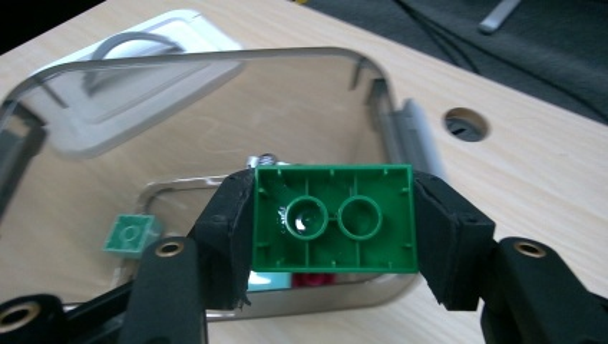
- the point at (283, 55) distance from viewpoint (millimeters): 212
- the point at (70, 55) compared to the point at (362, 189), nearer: point at (362, 189)
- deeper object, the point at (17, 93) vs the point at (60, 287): point at (60, 287)
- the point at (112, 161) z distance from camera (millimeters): 318
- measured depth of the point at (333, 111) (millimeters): 246
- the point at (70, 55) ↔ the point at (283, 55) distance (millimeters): 350
